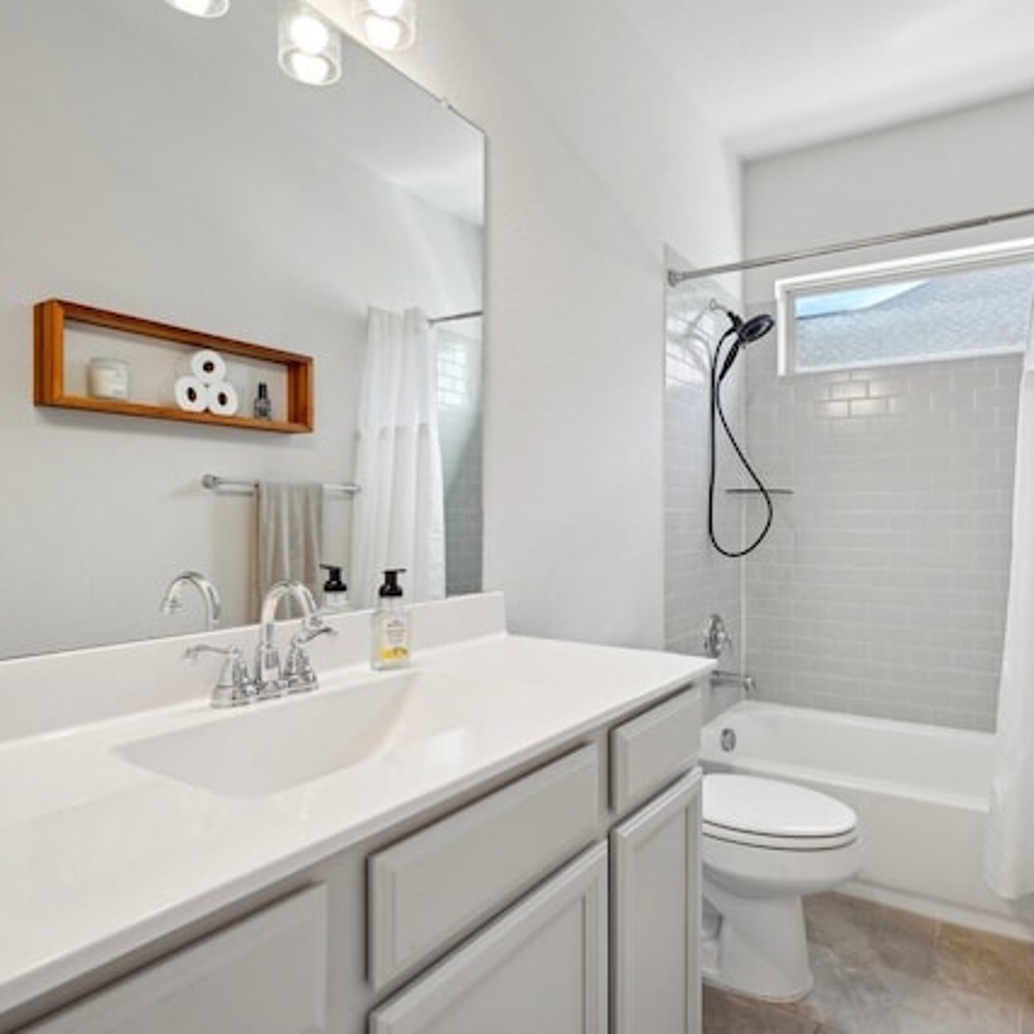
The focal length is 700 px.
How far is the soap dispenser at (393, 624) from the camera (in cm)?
127.3
